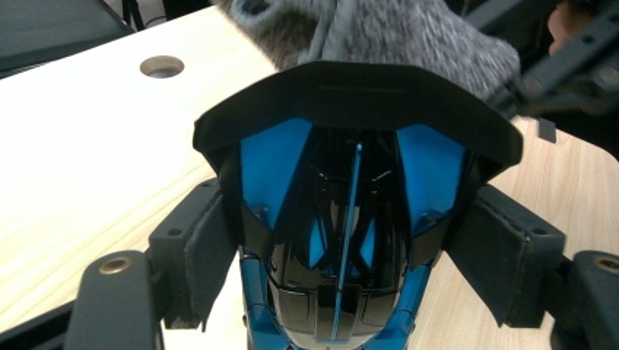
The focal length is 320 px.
What is the Euclidean distance between the cloth at (394, 34) and the mouse at (343, 219)?
Answer: 6.9 centimeters
Farther one, the cloth at (394, 34) or the mouse at (343, 219)?
Answer: The cloth
How far away does point (326, 320) sit from the point where this was shot?
Answer: 9.0 centimeters
